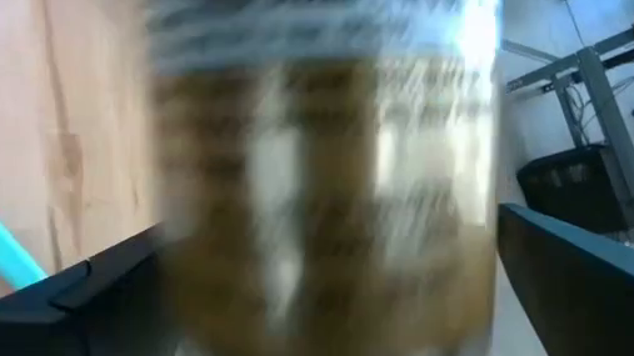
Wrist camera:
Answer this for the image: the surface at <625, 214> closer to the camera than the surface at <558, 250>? No
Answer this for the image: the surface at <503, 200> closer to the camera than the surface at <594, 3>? Yes
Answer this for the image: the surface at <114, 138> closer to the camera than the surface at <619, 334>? No
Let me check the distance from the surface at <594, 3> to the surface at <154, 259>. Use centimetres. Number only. 561.2
